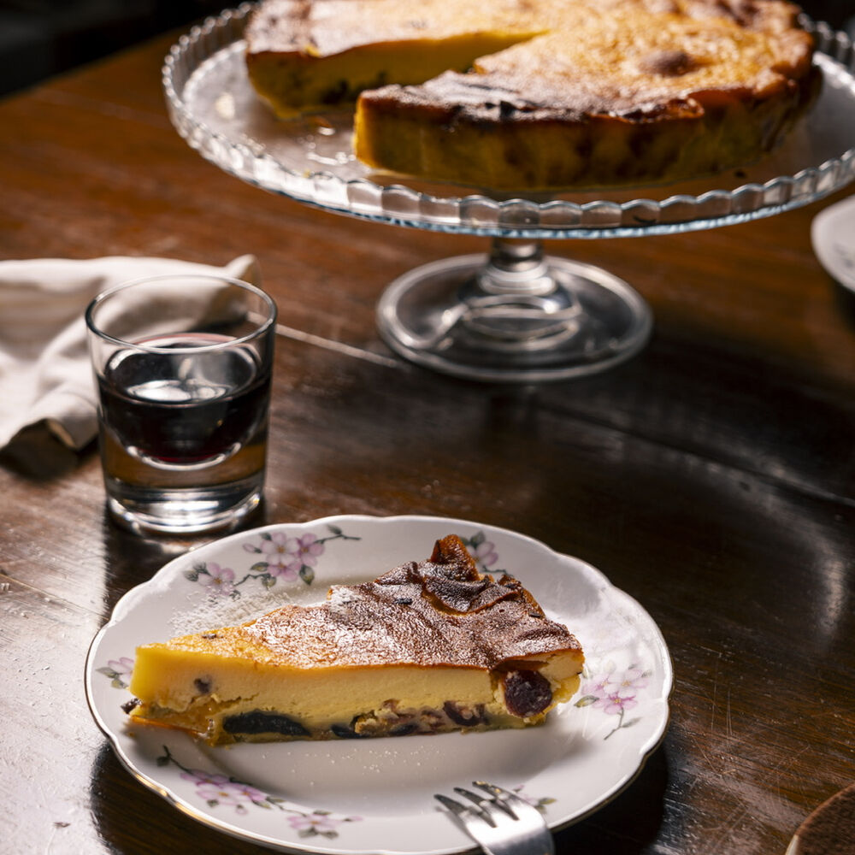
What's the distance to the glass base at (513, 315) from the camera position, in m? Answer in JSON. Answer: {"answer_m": 0.73}
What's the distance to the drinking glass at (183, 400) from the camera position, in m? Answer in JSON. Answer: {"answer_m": 0.56}
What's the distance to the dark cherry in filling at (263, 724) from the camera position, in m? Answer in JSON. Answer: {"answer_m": 0.48}
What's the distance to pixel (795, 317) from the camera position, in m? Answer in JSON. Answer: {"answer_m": 0.74}
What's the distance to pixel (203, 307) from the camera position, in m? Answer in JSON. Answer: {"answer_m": 0.67}
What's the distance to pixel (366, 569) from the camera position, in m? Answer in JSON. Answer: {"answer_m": 0.54}
